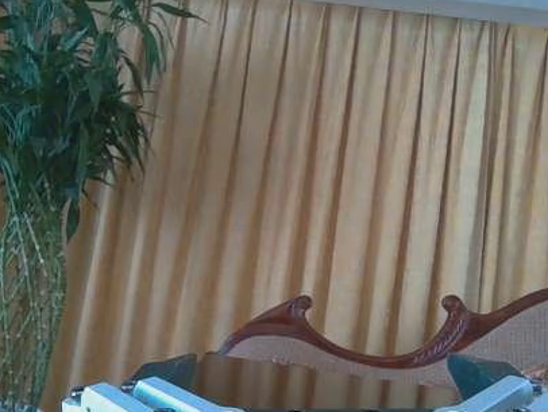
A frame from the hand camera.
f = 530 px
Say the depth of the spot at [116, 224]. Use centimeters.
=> roughly 265 cm
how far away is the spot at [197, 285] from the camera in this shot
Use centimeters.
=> roughly 258 cm
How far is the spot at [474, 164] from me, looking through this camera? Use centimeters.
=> roughly 250 cm
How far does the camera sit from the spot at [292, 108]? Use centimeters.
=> roughly 267 cm
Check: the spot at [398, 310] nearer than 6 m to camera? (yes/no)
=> yes
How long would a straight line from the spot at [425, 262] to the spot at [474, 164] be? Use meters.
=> roughly 0.53 m
